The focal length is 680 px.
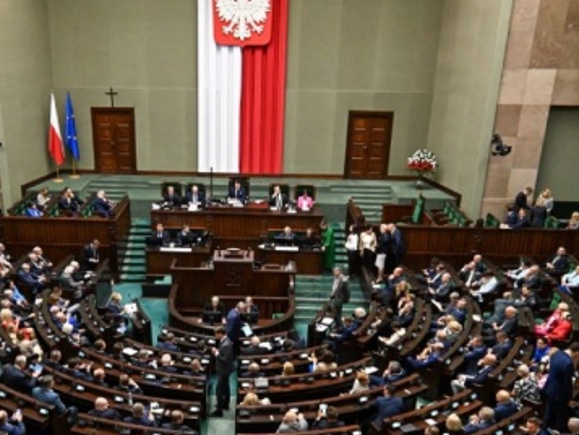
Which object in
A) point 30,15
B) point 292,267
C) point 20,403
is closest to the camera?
point 20,403

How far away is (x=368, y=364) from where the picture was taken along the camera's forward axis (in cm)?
1029

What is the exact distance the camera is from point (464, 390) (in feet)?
31.1

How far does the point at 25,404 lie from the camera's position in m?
8.41

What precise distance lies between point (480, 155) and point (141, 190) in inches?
358

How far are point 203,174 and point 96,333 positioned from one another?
10.6 metres

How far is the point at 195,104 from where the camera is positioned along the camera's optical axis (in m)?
20.7

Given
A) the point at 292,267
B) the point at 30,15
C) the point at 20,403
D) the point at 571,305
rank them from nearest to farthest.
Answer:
the point at 20,403 < the point at 571,305 < the point at 292,267 < the point at 30,15

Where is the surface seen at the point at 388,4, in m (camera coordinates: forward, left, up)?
(20.50, -2.73, 5.99)

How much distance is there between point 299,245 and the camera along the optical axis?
51.6 feet

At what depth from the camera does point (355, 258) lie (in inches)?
620

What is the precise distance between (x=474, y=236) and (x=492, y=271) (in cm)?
193

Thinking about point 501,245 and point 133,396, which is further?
point 501,245

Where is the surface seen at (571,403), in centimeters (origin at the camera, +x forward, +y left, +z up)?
(903, -364, -243)

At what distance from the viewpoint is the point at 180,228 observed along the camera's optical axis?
16009mm

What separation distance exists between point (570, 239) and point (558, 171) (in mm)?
3568

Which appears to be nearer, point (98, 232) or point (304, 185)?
point (98, 232)

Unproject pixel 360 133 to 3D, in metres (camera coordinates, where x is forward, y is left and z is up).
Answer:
(21.21, -2.09, 2.46)

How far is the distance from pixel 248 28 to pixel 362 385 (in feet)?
44.2

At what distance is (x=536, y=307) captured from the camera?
13422mm

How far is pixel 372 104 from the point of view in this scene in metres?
21.1

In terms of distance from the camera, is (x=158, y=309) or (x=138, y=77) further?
(x=138, y=77)

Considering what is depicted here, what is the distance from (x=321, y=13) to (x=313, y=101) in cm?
243
